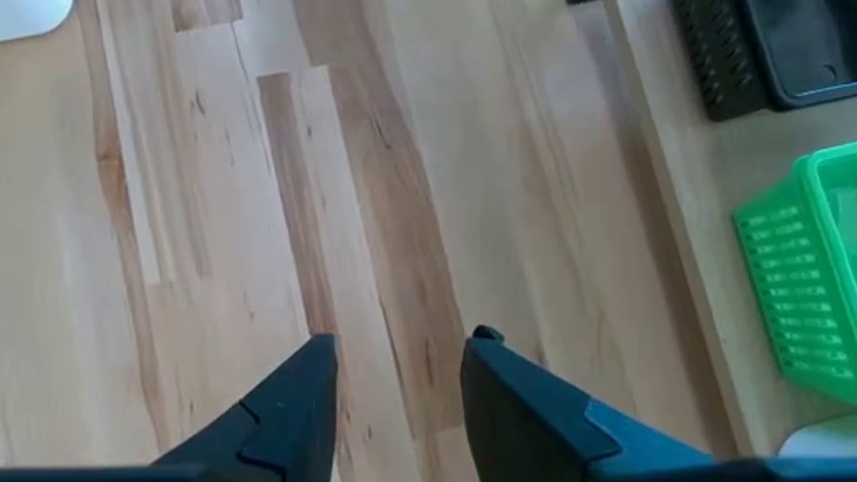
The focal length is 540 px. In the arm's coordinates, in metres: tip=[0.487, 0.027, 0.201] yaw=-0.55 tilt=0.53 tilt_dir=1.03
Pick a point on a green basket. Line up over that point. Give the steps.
Green basket: pixel (803, 227)
Going straight down, the gripper lands at: (373, 356)
Offset right in the picture ≈ 0.186 m
Offset up in the picture ≈ 0.055 m
Picture right, in the arm's axes = (cos(yaw), sin(yaw)) = (cos(-0.55), sin(-0.55)) = (0.853, -0.523)
Picture up, in the arm's axes = (-sin(yaw), cos(yaw)) = (0.523, 0.853)
Move = offset right × picture right + offset up × picture up = 0.186 × (0.853, -0.523) + 0.055 × (0.523, 0.853) = (0.187, -0.050) m
New position = tip + move = (0.487, 0.027) + (0.187, -0.050) = (0.674, -0.023) m
Distance to move = √(0.187² + (-0.050)²) = 0.194 m
Lined up before the move (within 0.02 m)? 0.194 ≥ 0.02, so no
